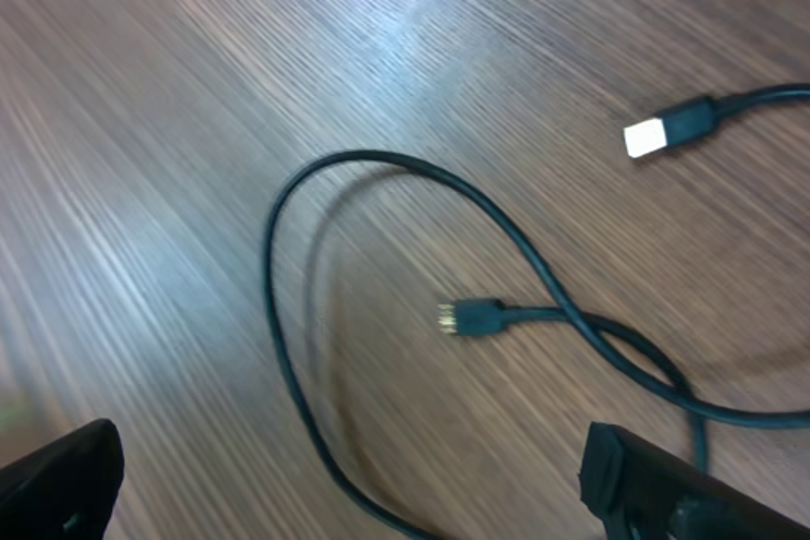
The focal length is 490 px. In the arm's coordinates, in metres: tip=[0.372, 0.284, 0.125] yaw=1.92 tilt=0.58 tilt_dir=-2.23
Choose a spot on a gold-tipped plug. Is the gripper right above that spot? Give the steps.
Gold-tipped plug: at (446, 309)
Going straight down, the gripper lands at: (460, 361)
Offset right in the image ≈ -0.006 m
Offset up in the image ≈ 0.024 m
Image right, in the arm's axes = (cos(yaw), sin(yaw)) = (cos(1.92), sin(1.92)) = (-0.342, 0.940)
Image up, in the arm's axes = (-sin(yaw), cos(yaw)) = (-0.940, -0.342)
Move = offset right × image right + offset up × image up = -0.006 × (-0.342, 0.940) + 0.024 × (-0.940, -0.342) = (-0.021, -0.014) m
Goal = tip + move = (0.372, 0.284) + (-0.021, -0.014) = (0.351, 0.270) m
Length of the move = √((-0.021)² + (-0.014)²) = 0.025 m
Lined up (within 0.02 m)? 0.025 ≥ 0.02, so no
